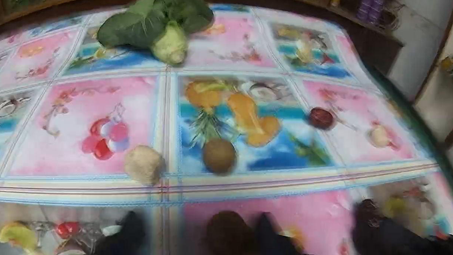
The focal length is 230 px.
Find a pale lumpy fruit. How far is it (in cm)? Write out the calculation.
Position in the image: (144, 163)
Edges: (125, 155), (162, 173)
Span in the image = sqrt((162 - 125)^2 + (173 - 155)^2) = 41 px
True span: about 2.6 cm
Depth = focal length * true span / span in the image = 230 * 2.6 / 41 = 14.6 cm
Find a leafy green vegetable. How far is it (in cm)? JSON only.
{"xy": [160, 23], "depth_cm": 21.6}
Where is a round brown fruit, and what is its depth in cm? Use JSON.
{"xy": [228, 236], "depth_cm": 10.8}
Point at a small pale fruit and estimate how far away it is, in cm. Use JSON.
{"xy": [378, 135], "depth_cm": 17.7}
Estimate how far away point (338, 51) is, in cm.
31.0
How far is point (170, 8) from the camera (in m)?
0.225
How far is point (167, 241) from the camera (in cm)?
12.0
